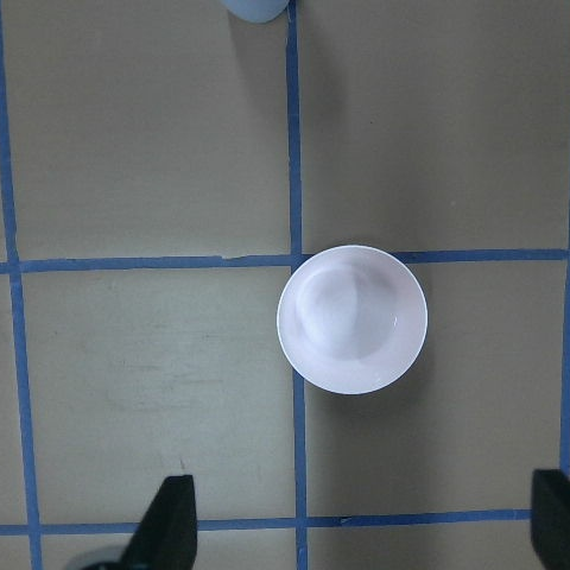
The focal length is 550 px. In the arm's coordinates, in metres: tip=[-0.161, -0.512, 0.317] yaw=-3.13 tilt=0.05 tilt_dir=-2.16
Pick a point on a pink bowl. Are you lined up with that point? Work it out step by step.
Pink bowl: at (352, 318)
Where the gripper would land: (323, 328)
Error right in the picture ≈ 0.026 m
Error up in the picture ≈ 0.008 m
Picture right, in the arm's axes = (cos(yaw), sin(yaw)) = (cos(-3.13), sin(-3.13)) = (-1.000, -0.012)
Picture up, in the arm's axes = (-sin(yaw), cos(yaw)) = (0.012, -1.000)
Move = error right * picture right + error up * picture up = 0.026 * (-1.000, -0.012) + 0.008 * (0.012, -1.000) = (-0.026, -0.008) m
Target = tip + move = (-0.161, -0.512) + (-0.026, -0.008) = (-0.187, -0.520) m
Distance to move = sqrt((-0.026)^2 + (-0.008)^2) = 0.027 m
Lined up (within 0.02 m)? 0.027 >= 0.02, so no
